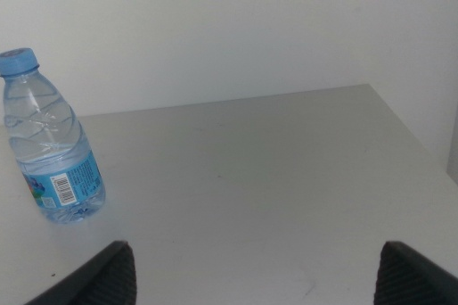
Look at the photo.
[request] If a pan meant to centre the blue cap at column 15, row 61 went the right way but far too far, which edge of the view would the blue cap at column 15, row 61 drift toward, left or right?
[reply] right
[request] Suppose the wrist-camera picture is spun 180 degrees. Of the bottle at column 49, row 139 or the blue cap at column 15, row 61, which ends up closer to the image's bottom?
[reply] the blue cap
[request] If a printed copy of the photo were rotated by 180 degrees twice, where would the blue cap at column 15, row 61 be, left or right?
[reply] left
